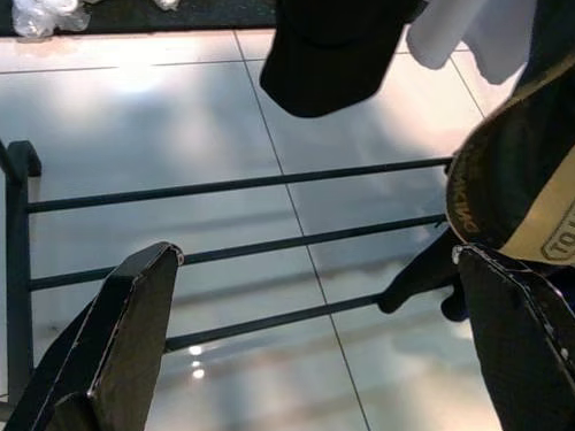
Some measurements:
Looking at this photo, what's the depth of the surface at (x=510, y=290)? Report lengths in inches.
3.4 in from the camera.
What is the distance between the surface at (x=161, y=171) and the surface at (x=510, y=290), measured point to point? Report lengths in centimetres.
Looks like 78.1 cm.
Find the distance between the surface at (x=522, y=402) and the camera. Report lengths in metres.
I'd say 0.080 m.
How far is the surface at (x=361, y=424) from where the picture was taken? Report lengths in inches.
It's roughly 29.2 in from the lens.
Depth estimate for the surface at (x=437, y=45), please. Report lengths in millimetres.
Around 432 mm.
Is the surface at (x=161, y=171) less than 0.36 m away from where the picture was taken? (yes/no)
No.
